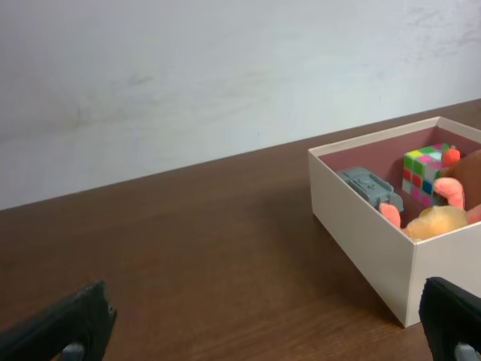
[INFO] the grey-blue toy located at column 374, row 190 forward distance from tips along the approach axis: 9.0 in
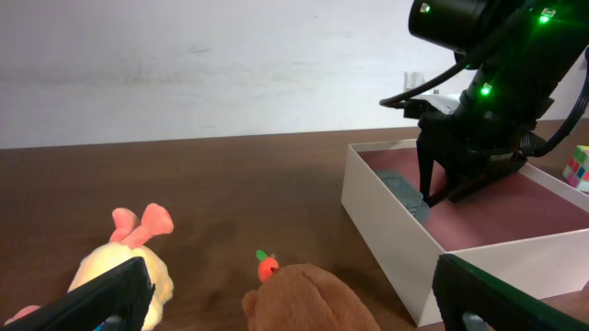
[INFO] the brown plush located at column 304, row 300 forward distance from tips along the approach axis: 2.4 in
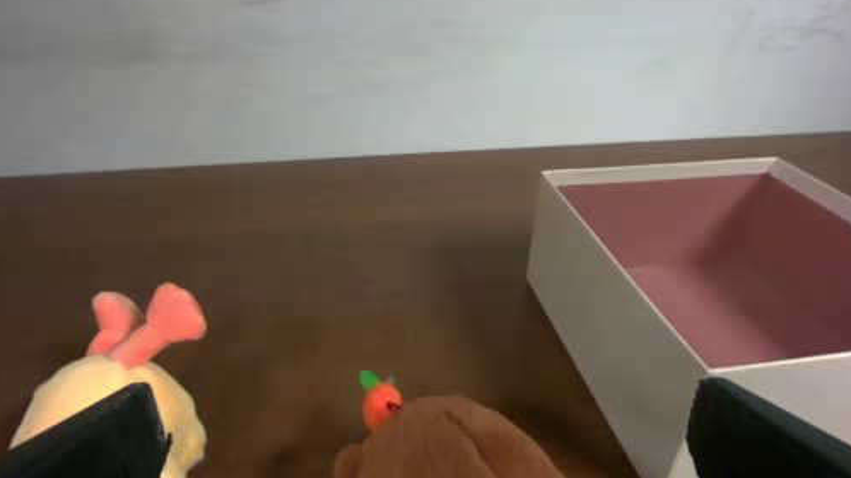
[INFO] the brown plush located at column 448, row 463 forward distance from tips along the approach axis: 2.4 in
